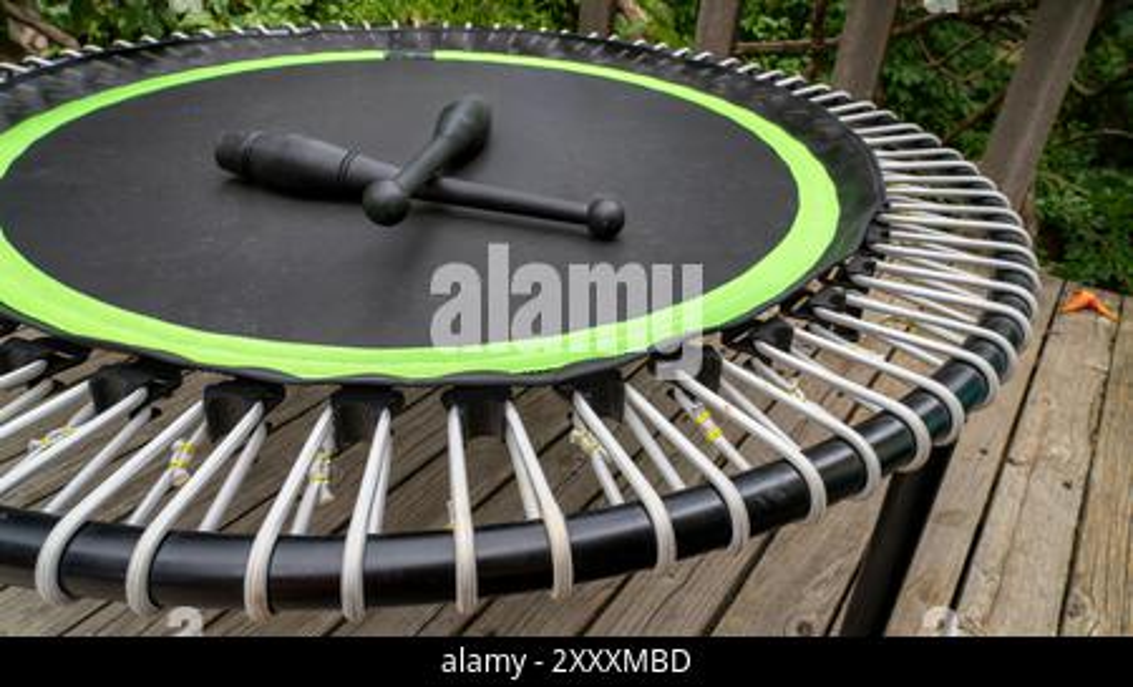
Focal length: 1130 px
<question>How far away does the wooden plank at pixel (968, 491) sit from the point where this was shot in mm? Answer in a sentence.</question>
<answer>I'd estimate 1519 millimetres.</answer>
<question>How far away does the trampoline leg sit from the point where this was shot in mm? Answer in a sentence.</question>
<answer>I'd estimate 1107 millimetres.</answer>
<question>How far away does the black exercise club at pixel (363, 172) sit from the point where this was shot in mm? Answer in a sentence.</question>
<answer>I'd estimate 1058 millimetres.</answer>
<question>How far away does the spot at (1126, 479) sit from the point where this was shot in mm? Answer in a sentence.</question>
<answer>I'd estimate 1555 millimetres.</answer>
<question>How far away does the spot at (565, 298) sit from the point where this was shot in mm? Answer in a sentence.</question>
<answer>I'd estimate 946 millimetres.</answer>
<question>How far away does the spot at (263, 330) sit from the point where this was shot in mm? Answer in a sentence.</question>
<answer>I'd estimate 894 millimetres.</answer>
